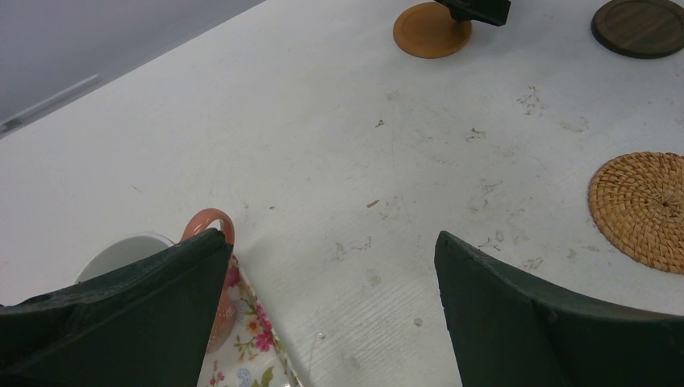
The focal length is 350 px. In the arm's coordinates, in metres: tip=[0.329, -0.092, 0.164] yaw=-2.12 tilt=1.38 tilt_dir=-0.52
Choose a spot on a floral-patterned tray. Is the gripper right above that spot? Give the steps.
Floral-patterned tray: pixel (250, 363)
Spot straight below the gripper: (362, 306)
Error right in the picture ≈ -0.090 m
Error up in the picture ≈ -0.042 m
Picture right, in the arm's axes = (cos(yaw), sin(yaw)) = (cos(-2.12), sin(-2.12)) = (-0.522, -0.853)
Picture up, in the arm's axes = (-sin(yaw), cos(yaw)) = (0.853, -0.522)
Move = error right × picture right + error up × picture up = -0.090 × (-0.522, -0.853) + (-0.042) × (0.853, -0.522) = (0.011, 0.099) m
Goal = tip + move = (0.329, -0.092) + (0.011, 0.099) = (0.340, 0.007) m
Length of the move = √(0.011² + 0.099²) = 0.100 m
Lined up (within 0.02 m)? 0.100 ≥ 0.02, so no
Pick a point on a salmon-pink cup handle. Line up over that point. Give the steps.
Salmon-pink cup handle: pixel (207, 215)
Spot straight below the gripper: (362, 306)
Error right in the picture ≈ -0.105 m
Error up in the picture ≈ 0.052 m
Picture right, in the arm's axes = (cos(yaw), sin(yaw)) = (cos(-2.12), sin(-2.12)) = (-0.522, -0.853)
Picture up, in the arm's axes = (-sin(yaw), cos(yaw)) = (0.853, -0.522)
Move = error right × picture right + error up × picture up = -0.105 × (-0.522, -0.853) + 0.052 × (0.853, -0.522) = (0.099, 0.062) m
Goal = tip + move = (0.329, -0.092) + (0.099, 0.062) = (0.428, -0.030) m
Length of the move = √(0.099² + 0.062²) = 0.117 m
Lined up to begin with (within 0.02 m)? 0.117 ≥ 0.02, so no
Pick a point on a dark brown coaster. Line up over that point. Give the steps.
Dark brown coaster: pixel (637, 26)
Spot straight below the gripper: (362, 306)
Error right in the picture ≈ 0.295 m
Error up in the picture ≈ 0.276 m
Picture right, in the arm's axes = (cos(yaw), sin(yaw)) = (cos(-2.12), sin(-2.12)) = (-0.522, -0.853)
Picture up, in the arm's axes = (-sin(yaw), cos(yaw)) = (0.853, -0.522)
Move = error right × picture right + error up × picture up = 0.295 × (-0.522, -0.853) + 0.276 × (0.853, -0.522) = (0.081, -0.396) m
Goal = tip + move = (0.329, -0.092) + (0.081, -0.396) = (0.410, -0.488) m
Length of the move = √(0.081² + (-0.396)²) = 0.404 m
Lined up to begin with (within 0.02 m)? 0.404 ≥ 0.02, so no
